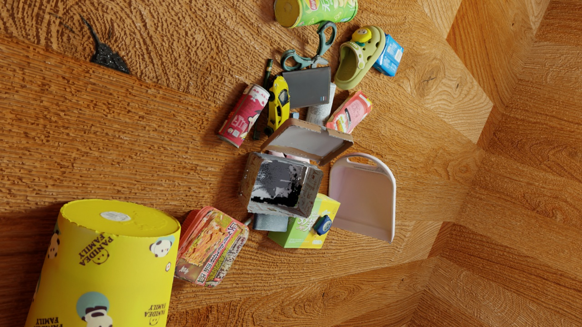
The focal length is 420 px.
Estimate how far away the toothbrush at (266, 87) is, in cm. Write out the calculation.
Opposite edges: (269, 58), (255, 140)
Actual size across the line of sight ≈ 18.6 cm
Size in pixels = √((269 - 255)² + (140 - 58)²) = 83 px
Distance from the camera = focal length · actual size / size in pixels = 420 · 18.6 / 83 = 94.1 cm
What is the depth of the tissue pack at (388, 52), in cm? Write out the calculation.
Opposite edges: (395, 40), (382, 73)
Actual size across the line of sight ≈ 10.4 cm
Size in pixels = √((395 - 382)² + (73 - 40)²) = 35 px
Distance from the camera = focal length · actual size / size in pixels = 420 · 10.4 / 35 = 124.8 cm
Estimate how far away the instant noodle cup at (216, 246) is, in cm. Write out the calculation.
Opposite edges: (224, 213), (187, 281)
Actual size across the line of sight ≈ 16.9 cm
Size in pixels = √((224 - 187)² + (281 - 213)²) = 77 px
Distance from the camera = focal length · actual size / size in pixels = 420 · 16.9 / 77 = 92.2 cm
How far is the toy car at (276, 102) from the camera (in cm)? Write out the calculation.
Opposite edges: (276, 75), (269, 136)
Actual size across the line of sight ≈ 13.9 cm
Size in pixels = √((276 - 269)² + (136 - 75)²) = 61 px
Distance from the camera = focal length · actual size / size in pixels = 420 · 13.9 / 61 = 95.7 cm
